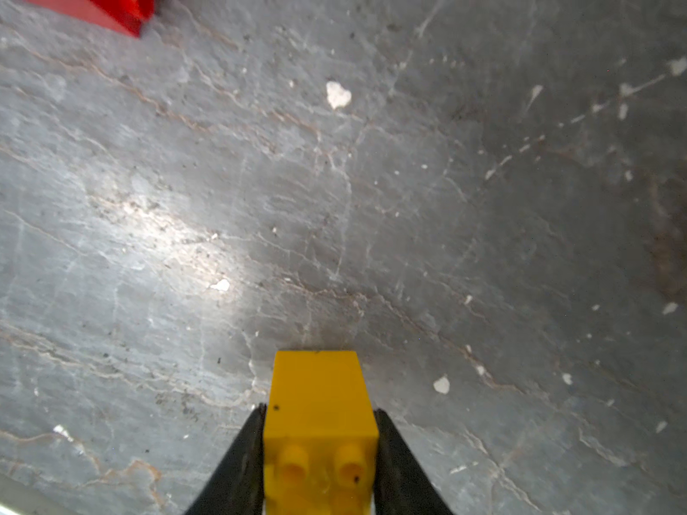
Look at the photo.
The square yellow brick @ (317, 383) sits 0.091 meters from the camera.
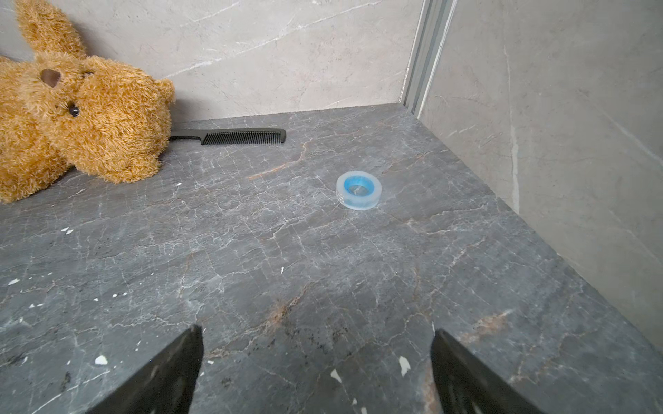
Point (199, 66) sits 0.365 meters from the camera.
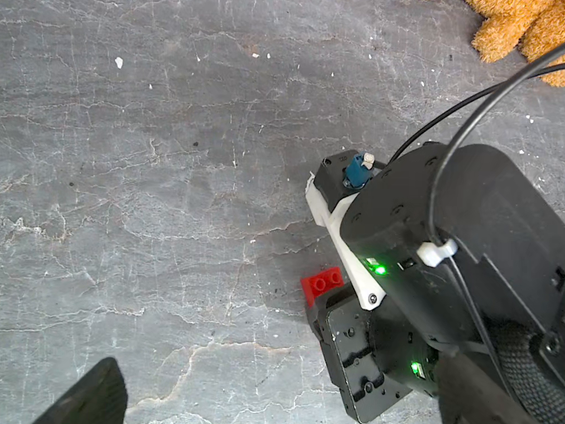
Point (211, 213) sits 0.328 meters from the camera.
